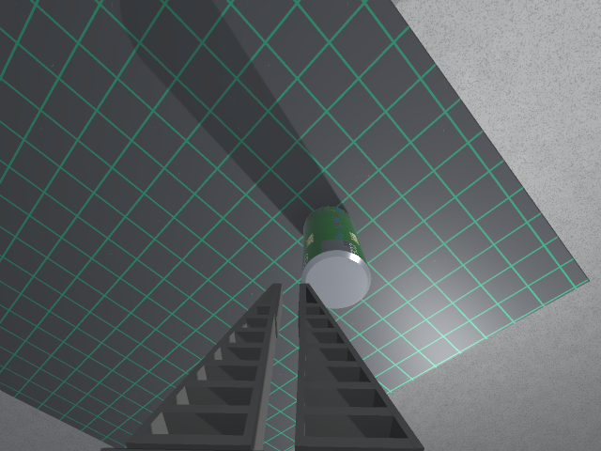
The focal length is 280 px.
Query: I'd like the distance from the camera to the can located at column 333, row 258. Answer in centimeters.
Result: About 25.4 centimeters from the camera.
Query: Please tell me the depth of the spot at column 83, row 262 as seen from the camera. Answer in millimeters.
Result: Roughly 409 millimeters.
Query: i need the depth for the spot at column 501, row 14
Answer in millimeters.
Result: Its depth is about 822 millimeters.
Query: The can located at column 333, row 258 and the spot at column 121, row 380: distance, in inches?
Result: 19.8 inches
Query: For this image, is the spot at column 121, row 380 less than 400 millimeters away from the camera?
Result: No.
